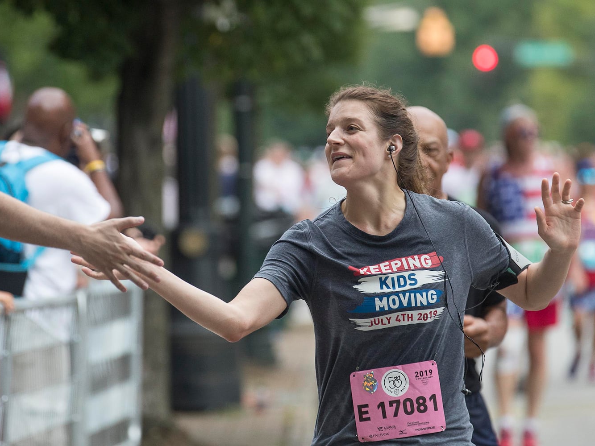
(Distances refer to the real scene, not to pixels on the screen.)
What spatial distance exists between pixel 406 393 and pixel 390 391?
1.9 inches

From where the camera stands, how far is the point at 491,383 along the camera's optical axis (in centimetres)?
2033

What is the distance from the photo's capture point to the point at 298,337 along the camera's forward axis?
2825 cm

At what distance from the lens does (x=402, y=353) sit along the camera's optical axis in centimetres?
614

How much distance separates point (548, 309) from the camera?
1512 cm

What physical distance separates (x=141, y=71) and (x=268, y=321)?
852 cm

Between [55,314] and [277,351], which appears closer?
[55,314]

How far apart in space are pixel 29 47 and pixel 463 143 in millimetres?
20617

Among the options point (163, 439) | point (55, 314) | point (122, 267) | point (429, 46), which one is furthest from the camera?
point (429, 46)

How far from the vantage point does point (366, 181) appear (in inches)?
252

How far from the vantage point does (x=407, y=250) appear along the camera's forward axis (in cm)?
627

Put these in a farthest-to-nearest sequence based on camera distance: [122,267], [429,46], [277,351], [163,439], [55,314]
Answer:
1. [429,46]
2. [277,351]
3. [163,439]
4. [55,314]
5. [122,267]

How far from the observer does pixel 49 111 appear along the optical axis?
10.6 metres

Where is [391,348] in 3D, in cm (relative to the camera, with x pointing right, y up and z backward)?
(29, -38, -616)

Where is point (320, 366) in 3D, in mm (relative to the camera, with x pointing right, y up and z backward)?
(72, -454, -6371)

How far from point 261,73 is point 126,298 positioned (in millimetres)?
4633

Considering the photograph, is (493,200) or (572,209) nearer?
(572,209)

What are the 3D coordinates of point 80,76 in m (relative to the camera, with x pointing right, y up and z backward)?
(-4.79, 3.24, -44.59)

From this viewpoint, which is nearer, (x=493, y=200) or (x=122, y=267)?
(x=122, y=267)

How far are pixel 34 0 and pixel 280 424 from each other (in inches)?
199

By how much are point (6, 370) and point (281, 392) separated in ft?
35.8

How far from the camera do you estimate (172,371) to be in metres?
17.6

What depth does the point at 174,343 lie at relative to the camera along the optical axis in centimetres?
1759
